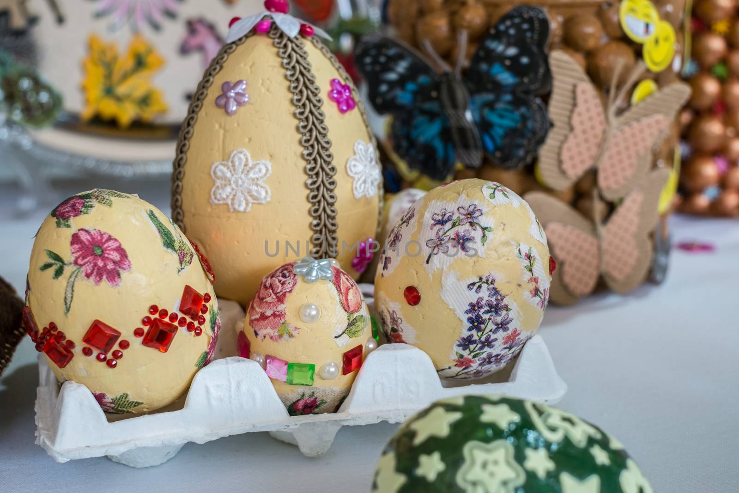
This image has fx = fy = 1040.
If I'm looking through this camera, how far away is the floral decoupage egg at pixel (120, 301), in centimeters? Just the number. 28.9
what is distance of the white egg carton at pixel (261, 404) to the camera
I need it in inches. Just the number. 12.1
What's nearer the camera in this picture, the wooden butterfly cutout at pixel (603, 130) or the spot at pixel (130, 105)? wooden butterfly cutout at pixel (603, 130)
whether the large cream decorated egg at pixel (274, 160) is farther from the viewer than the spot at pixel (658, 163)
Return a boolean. False
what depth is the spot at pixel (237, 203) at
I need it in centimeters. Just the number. 32.8
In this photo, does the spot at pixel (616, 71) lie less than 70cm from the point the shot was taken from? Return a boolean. True
